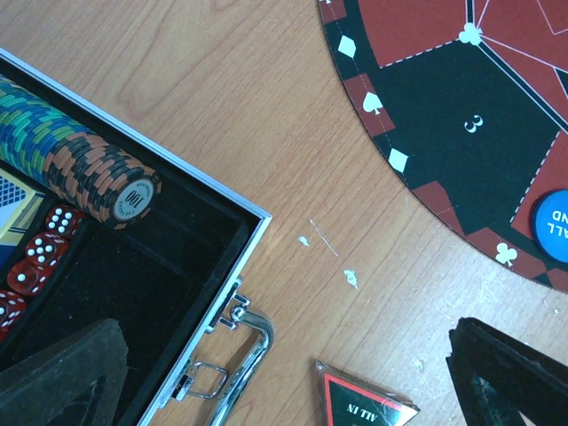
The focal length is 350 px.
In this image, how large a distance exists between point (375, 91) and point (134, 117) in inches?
6.27

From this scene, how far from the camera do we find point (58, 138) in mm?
177

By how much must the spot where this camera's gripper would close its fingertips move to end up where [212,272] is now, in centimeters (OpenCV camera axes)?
(-3.7, -0.4, 8.8)

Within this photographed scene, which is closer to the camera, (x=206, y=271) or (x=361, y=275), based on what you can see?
(x=206, y=271)

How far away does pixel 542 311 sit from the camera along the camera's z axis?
0.227 metres

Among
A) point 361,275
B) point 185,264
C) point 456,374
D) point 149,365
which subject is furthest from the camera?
point 361,275

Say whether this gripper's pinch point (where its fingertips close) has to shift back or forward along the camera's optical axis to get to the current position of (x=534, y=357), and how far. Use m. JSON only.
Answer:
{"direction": "back", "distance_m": 0.026}

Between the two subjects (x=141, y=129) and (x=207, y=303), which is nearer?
(x=207, y=303)

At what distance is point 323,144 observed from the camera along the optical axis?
0.228 meters

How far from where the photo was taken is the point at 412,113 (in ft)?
0.759

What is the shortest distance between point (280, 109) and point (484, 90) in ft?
0.460

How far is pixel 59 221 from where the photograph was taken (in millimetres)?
194

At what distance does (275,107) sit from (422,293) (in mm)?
154

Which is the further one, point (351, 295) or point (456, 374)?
point (351, 295)

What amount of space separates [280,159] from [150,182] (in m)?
0.081

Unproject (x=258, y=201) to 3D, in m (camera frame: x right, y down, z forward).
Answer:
(-0.014, -0.008, 0.223)

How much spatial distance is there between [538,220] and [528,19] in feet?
0.465

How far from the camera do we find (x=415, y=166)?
22.8 cm

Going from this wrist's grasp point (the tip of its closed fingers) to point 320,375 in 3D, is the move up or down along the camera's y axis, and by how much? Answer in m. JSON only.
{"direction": "down", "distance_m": 0.064}

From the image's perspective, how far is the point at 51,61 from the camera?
0.732 ft

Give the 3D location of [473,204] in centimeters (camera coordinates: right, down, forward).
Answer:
(12.7, -0.6, 22.8)

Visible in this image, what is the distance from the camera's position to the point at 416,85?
0.233m

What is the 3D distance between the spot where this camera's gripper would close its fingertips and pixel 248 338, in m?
0.129

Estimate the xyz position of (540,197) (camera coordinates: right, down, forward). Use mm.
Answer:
(174, -11, 231)

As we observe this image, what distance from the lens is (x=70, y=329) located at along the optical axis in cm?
20.4

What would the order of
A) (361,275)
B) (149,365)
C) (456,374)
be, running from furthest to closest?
1. (361,275)
2. (149,365)
3. (456,374)

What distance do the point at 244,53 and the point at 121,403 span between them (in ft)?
0.726
